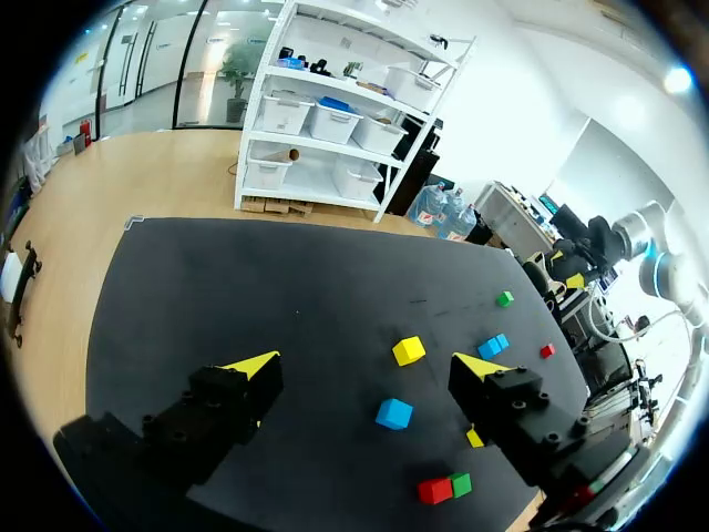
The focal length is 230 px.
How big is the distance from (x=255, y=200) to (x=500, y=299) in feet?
5.040

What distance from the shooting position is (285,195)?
1.434 m

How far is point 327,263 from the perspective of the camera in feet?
1.262

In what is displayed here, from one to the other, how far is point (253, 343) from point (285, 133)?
4.254ft

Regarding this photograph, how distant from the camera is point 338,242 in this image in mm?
433

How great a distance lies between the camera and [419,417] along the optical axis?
0.866 ft

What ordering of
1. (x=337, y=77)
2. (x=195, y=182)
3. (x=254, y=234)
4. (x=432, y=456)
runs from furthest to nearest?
(x=195, y=182) → (x=337, y=77) → (x=254, y=234) → (x=432, y=456)

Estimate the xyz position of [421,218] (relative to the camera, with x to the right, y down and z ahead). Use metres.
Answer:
(0.526, -0.485, 2.096)

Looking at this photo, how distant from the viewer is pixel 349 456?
20.2 centimetres

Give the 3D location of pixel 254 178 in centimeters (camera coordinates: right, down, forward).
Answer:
(-71.3, -59.2, 129.9)

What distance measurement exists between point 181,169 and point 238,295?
199.4 centimetres

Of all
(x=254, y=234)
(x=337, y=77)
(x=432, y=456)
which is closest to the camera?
(x=432, y=456)

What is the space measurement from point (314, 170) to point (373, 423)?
6.046 ft

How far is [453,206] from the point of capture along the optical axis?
6.462ft

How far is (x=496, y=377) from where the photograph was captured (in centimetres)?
6.9

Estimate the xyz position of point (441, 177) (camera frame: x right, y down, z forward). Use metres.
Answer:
(0.813, -0.991, 2.255)

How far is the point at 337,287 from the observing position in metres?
0.360

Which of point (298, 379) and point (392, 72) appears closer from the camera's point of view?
point (298, 379)

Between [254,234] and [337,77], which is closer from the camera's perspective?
[254,234]

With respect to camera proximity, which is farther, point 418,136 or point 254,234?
point 418,136

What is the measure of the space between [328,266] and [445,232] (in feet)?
6.338

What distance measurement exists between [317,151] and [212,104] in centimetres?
193.6

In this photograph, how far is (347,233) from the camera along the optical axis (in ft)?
1.515
